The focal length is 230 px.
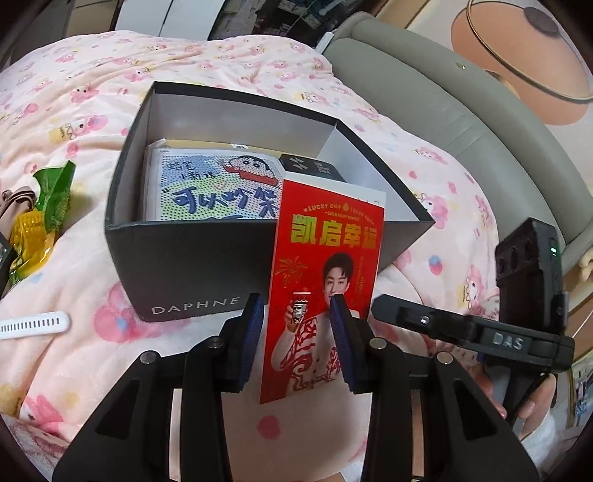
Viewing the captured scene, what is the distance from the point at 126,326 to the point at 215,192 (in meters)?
0.145

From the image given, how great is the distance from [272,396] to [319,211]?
11.9 centimetres

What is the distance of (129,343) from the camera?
0.401 ft

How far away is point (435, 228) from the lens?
331 millimetres

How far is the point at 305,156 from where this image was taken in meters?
0.384

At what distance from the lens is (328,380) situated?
0.486 ft

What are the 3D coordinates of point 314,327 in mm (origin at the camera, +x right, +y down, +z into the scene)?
(12, 51, 130)

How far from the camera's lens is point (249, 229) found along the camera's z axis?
108 mm

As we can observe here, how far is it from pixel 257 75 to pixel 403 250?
653mm

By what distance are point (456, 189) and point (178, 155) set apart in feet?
1.659

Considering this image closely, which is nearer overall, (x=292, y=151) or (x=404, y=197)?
(x=404, y=197)

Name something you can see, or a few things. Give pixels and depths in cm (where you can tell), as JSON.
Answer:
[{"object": "pink cartoon-print blanket", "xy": [93, 111]}, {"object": "cartoon-printed pack", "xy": [208, 185], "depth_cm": 20.8}, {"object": "small black box", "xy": [311, 169], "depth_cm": 31.3}, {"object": "tall red carton", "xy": [326, 267], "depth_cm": 12.6}, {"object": "black DAPHNE shoebox", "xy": [178, 267], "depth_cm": 10.9}, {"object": "grey padded headboard", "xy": [445, 111], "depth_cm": 58.2}]

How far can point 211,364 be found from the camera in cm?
6.6

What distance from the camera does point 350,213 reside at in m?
0.127

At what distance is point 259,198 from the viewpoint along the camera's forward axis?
0.746 ft

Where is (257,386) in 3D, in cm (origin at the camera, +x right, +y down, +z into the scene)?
(-2.5, 9.8, 13.1)

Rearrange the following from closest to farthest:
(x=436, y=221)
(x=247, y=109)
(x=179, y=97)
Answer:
(x=179, y=97) < (x=247, y=109) < (x=436, y=221)

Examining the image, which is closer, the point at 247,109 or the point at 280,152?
the point at 247,109
